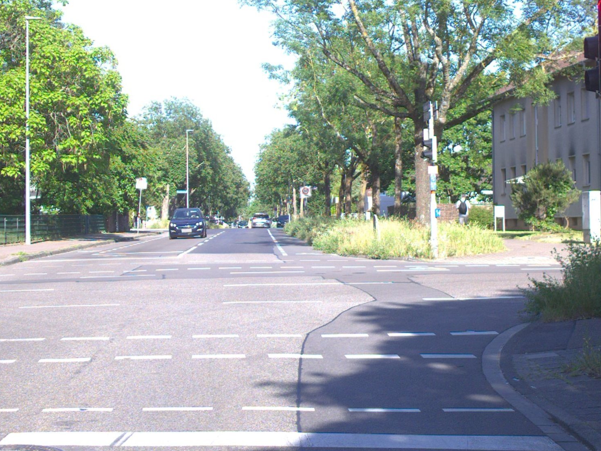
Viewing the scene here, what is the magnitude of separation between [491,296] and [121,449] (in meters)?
13.4

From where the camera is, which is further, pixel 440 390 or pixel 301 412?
pixel 440 390

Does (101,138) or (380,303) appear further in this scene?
(101,138)

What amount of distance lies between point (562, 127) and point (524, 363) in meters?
52.3

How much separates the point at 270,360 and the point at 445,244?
22.0 metres

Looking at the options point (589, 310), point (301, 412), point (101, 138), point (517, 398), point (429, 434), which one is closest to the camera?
point (429, 434)

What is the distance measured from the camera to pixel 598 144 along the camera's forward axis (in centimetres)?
5849

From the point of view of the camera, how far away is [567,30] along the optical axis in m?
39.7

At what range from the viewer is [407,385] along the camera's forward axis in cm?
1141

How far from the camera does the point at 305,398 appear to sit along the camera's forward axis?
10.7m

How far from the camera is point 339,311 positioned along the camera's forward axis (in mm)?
18398

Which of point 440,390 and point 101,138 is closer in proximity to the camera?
point 440,390

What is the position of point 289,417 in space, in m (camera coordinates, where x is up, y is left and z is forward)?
(-1.32, 0.07, 9.70)

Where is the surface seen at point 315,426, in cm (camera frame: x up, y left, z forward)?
(-135, -10, 942)

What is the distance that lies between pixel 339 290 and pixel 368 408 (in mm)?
12566

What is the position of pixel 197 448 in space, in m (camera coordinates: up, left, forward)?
(-1.34, 0.63, 8.46)

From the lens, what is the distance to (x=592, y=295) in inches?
618

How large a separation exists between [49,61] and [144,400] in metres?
44.8

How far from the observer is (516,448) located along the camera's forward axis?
863cm

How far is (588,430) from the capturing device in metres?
9.03

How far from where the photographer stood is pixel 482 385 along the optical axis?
11.4m

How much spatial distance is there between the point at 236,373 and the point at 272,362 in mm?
895

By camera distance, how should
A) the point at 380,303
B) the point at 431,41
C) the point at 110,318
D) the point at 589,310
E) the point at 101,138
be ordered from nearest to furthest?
the point at 589,310, the point at 110,318, the point at 380,303, the point at 431,41, the point at 101,138
